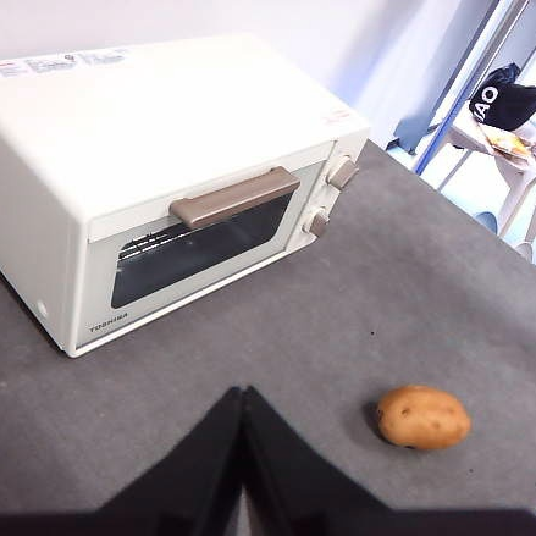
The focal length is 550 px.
Q: Sideways adjustment for the oven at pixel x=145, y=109? Use a full sentence.
A: The lateral offset of the oven from the gripper fingertips is 8.6 cm to the left.
Q: Looking through the wrist camera, do I go up or down to face the oven head-on? Use a full sentence.
A: In my own camera frame, to point at the oven I have to go up.
Q: Distance the end effector must still advance to come level with the oven? Use a full sentence.
A: The approach depth from the fingertips to the oven is about 41.4 cm.
